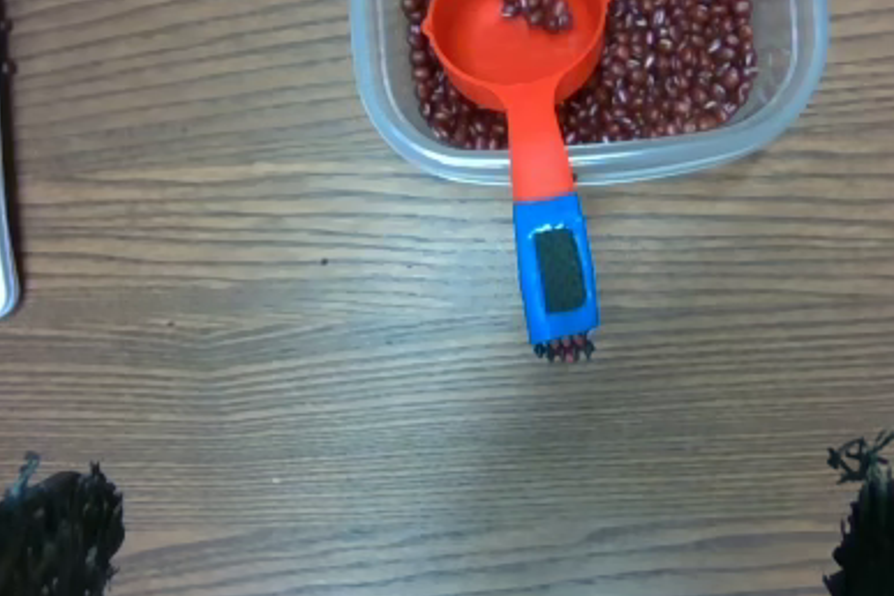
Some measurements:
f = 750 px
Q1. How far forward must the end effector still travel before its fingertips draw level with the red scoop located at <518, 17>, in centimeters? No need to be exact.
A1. ~23 centimeters

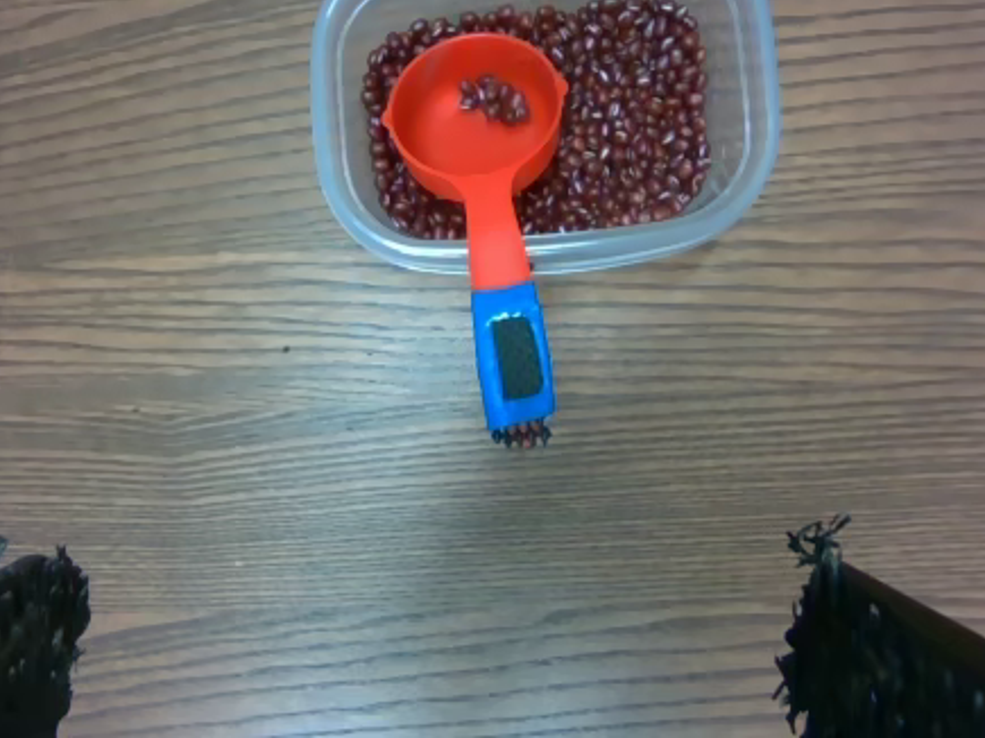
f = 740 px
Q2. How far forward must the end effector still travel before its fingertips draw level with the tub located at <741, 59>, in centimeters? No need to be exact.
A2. ~20 centimeters

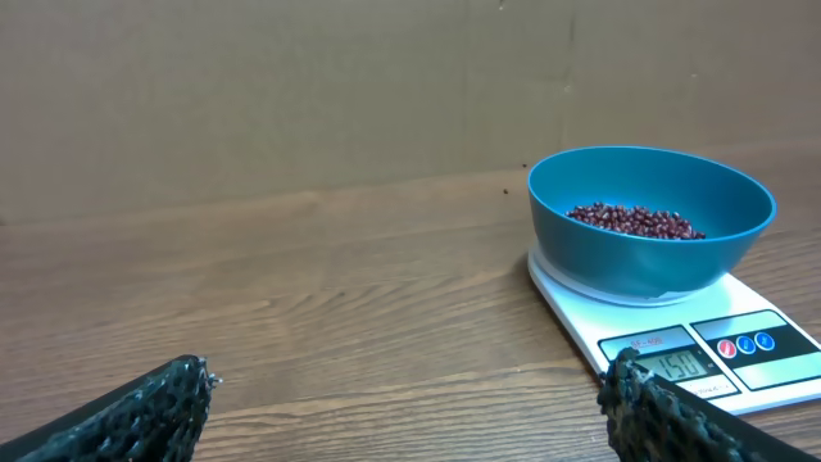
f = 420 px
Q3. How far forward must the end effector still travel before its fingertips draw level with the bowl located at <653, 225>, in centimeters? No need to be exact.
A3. ~26 centimeters

